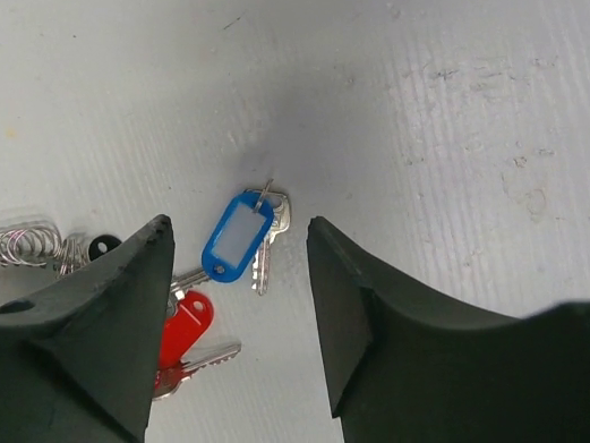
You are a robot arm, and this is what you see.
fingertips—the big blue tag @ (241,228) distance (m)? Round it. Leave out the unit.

0.06

